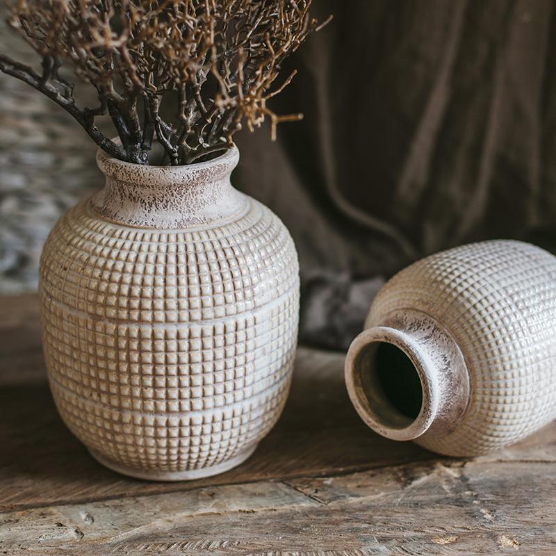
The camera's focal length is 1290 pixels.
Operator: Would a 40cm slot accommodate the upright ceramic vase at pixel (x=168, y=320) widthwise?
A: Yes
B: No
Robot: A
Operator: What's the span of the vase lip at pixel (x=169, y=172) along its longest direction?
A: 6cm
B: 10cm
Robot: B
Operator: How far away does the vase lip at pixel (x=169, y=172) sit from the point where this was shot?
A: 91cm
B: 159cm
Robot: A
Operator: The vase neck at pixel (x=167, y=193): how long?
A: 3cm
B: 6cm
C: 11cm
Robot: C
